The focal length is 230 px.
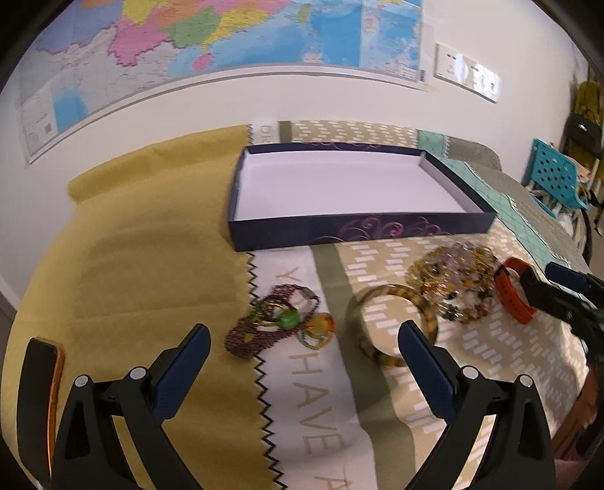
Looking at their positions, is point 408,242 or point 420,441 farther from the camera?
point 408,242

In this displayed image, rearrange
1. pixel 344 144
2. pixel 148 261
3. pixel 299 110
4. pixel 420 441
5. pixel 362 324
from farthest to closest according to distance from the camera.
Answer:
1. pixel 299 110
2. pixel 344 144
3. pixel 148 261
4. pixel 362 324
5. pixel 420 441

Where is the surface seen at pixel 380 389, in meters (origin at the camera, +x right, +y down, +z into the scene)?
(0.046, 0.076, 0.116)

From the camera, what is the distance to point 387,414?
0.343 ft

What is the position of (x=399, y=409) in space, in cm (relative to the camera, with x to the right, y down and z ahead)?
(5.7, 8.7, 10.6)

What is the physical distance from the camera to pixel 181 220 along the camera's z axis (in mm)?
224

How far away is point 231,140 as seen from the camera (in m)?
0.347

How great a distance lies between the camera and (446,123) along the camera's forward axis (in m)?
0.398

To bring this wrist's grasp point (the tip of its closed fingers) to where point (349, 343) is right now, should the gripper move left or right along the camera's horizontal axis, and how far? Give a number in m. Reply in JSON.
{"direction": "right", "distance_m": 0.030}

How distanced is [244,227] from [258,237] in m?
0.015

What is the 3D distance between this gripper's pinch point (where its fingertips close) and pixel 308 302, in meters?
0.030

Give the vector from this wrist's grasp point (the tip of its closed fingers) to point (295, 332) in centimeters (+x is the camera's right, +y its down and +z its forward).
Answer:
(-0.4, 1.1, 1.2)

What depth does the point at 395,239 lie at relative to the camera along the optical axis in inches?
8.15

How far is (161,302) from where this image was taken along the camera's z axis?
0.153 meters

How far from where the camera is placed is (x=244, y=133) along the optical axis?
34.6 centimetres

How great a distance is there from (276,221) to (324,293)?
0.213 ft

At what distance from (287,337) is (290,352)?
0.035 feet

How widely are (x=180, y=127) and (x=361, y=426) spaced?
473mm

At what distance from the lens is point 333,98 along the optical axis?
347 mm

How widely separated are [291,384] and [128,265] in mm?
183

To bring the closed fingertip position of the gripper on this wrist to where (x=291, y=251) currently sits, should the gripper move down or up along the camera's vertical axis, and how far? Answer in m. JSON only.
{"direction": "up", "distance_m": 0.042}

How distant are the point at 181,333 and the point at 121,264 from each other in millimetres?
113

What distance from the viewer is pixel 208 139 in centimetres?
33.7

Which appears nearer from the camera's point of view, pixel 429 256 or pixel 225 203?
pixel 429 256

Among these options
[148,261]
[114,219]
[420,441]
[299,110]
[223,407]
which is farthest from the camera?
[299,110]

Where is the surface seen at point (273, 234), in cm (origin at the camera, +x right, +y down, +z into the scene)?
(-2.3, -2.1, 18.4)
